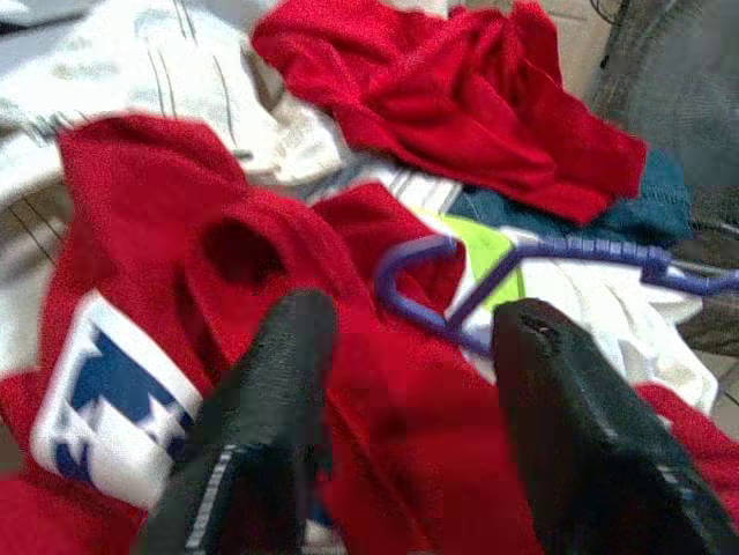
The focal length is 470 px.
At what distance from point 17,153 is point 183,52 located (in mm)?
124

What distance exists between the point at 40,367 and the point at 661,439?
14.3cm

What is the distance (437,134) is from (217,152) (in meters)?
0.149

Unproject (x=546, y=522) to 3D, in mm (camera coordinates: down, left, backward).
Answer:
(36, -26, -71)

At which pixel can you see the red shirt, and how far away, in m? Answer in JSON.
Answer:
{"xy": [137, 208], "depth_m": 0.141}

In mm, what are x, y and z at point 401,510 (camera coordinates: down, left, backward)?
(53, -6, -109)

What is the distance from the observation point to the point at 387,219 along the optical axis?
7.79 inches

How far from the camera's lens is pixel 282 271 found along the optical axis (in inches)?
5.80

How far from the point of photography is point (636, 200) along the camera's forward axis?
1.014 ft

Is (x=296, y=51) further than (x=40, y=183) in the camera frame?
Yes

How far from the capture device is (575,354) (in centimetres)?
7.4

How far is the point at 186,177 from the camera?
0.158 m

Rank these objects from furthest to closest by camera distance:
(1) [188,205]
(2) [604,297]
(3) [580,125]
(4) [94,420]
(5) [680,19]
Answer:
(5) [680,19] > (3) [580,125] > (2) [604,297] > (1) [188,205] > (4) [94,420]

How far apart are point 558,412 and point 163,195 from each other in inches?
5.25

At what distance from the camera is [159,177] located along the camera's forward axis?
15.1 centimetres

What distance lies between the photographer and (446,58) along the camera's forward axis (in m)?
0.285

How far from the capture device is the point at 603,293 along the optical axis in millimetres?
211

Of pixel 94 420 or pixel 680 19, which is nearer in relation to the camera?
pixel 94 420
